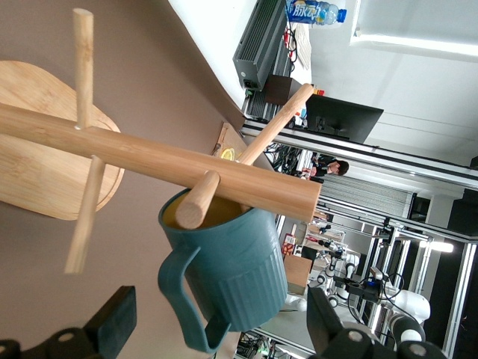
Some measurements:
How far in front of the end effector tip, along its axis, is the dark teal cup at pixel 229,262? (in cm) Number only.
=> 2.4
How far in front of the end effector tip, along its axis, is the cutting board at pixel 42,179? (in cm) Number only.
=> 14.9
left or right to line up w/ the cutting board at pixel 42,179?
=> left
